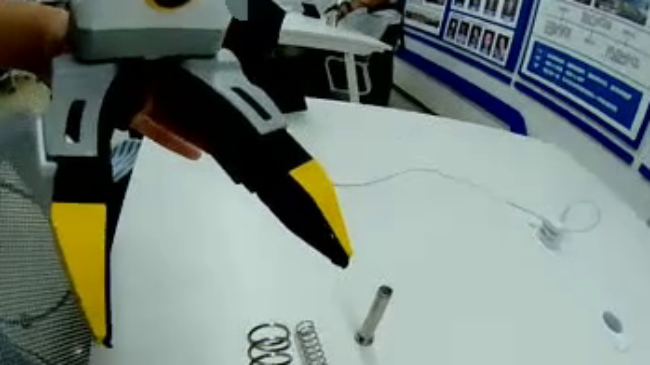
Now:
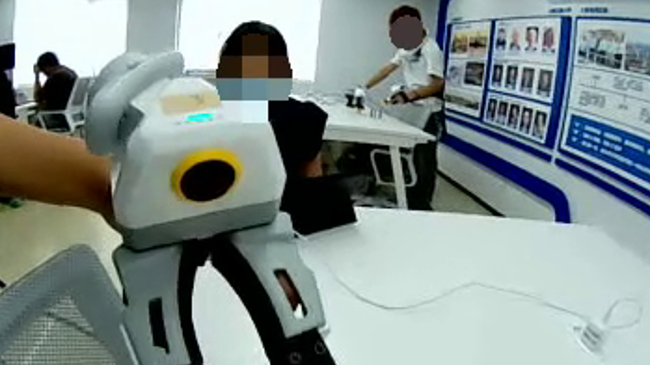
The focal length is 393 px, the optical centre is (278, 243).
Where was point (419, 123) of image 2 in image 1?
[377, 34]
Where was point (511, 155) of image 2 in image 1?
[469, 73]
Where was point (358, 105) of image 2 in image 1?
[314, 14]
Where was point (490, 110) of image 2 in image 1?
[451, 29]
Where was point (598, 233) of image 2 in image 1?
[555, 148]
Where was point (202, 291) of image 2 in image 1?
[147, 168]
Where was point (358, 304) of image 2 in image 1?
hidden
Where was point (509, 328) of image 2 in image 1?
[463, 214]
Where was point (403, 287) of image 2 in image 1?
[354, 168]
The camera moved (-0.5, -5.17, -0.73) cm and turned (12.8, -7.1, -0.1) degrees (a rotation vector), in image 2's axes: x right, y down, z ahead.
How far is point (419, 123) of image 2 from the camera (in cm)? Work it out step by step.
Match in image 1: (377, 34)
Lens distortion: too large to triangulate
Estimated depth ≈ 251.2 cm
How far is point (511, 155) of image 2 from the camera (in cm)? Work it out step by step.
Match in image 1: (469, 73)
Lens distortion: too large to triangulate
Estimated depth ≈ 297.7 cm
